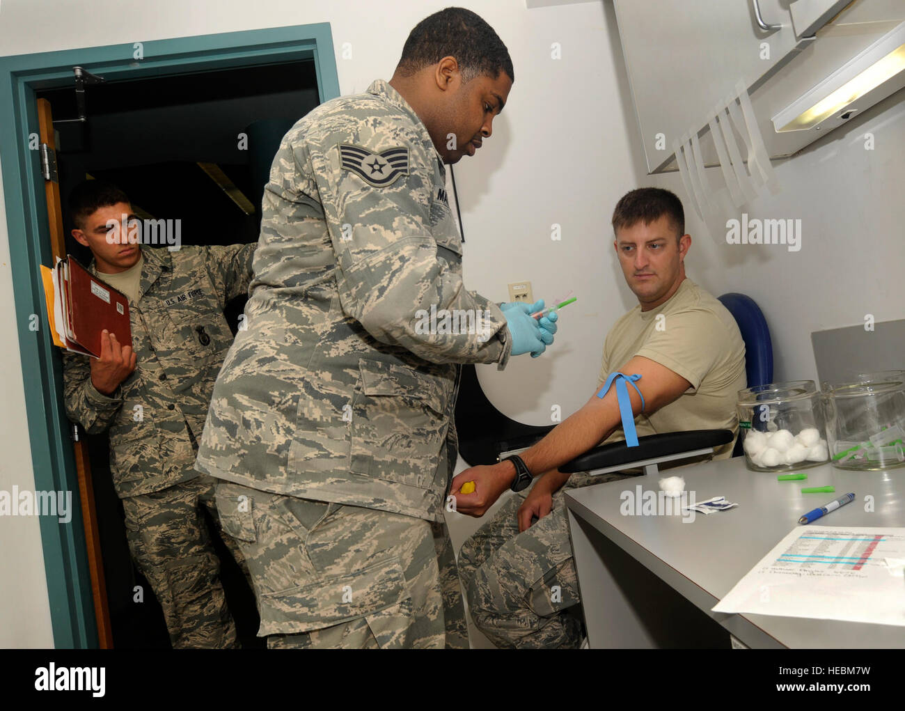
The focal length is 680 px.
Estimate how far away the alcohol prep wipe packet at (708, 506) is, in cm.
100.5
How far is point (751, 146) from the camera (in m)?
1.25
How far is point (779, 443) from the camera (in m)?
1.14
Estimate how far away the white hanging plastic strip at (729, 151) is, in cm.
131.1
